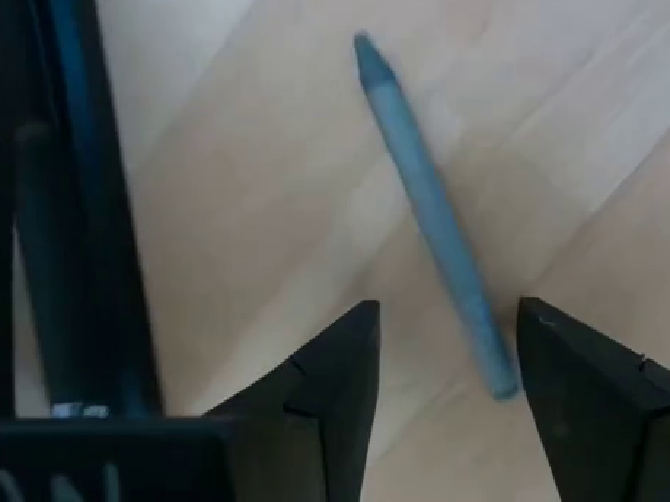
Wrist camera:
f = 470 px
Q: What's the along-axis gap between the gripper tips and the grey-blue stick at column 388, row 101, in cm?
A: ~1.7 cm
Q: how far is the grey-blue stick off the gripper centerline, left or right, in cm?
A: 1.4 cm to the left
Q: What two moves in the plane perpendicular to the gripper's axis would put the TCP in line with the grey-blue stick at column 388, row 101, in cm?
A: 1.4 cm to the left / 4.9 cm up
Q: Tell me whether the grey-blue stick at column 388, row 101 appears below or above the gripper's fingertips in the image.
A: above
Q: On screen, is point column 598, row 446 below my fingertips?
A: yes
